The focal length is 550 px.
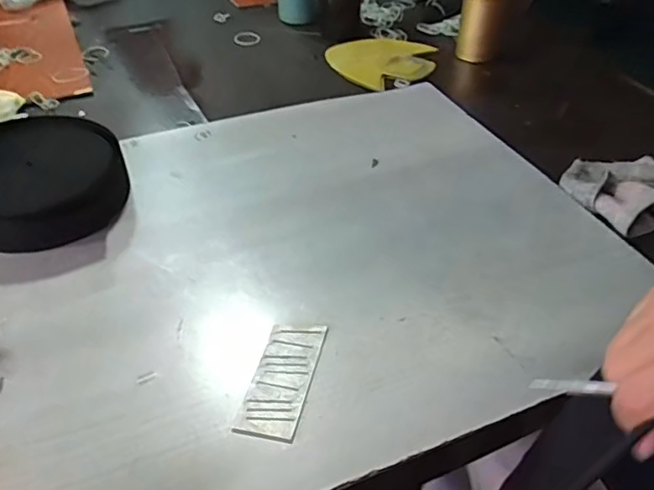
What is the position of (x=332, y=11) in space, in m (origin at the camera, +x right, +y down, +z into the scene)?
(0.010, -0.432, 1.022)

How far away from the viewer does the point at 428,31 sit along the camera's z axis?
104.9 cm

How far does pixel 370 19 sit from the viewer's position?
1077 millimetres

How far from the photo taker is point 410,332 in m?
0.506

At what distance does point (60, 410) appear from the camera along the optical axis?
45.5cm

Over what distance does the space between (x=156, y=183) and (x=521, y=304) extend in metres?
0.449

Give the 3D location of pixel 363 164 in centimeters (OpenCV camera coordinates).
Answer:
(4.7, -10.5, 71.6)

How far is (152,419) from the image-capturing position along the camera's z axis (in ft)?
1.471

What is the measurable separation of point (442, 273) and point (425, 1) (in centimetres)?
77.1

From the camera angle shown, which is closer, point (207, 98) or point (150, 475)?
point (150, 475)

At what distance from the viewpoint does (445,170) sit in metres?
0.695

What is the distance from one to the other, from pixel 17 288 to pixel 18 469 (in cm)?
19.4

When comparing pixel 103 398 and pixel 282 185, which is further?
pixel 282 185

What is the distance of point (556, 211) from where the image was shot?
62.6cm

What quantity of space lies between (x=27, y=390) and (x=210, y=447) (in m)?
0.169

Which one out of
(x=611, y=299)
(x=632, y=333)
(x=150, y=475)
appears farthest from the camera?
(x=611, y=299)

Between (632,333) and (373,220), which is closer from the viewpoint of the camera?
(632,333)

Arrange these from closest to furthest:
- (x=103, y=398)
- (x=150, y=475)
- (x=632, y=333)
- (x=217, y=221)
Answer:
(x=632, y=333) < (x=150, y=475) < (x=103, y=398) < (x=217, y=221)

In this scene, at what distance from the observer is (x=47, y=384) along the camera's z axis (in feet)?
1.549

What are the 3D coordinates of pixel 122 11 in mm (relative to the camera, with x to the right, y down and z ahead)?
(-444, -507, 1211)

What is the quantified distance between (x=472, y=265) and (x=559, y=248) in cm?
9.8

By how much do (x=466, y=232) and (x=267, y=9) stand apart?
749mm

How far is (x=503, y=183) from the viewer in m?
0.674
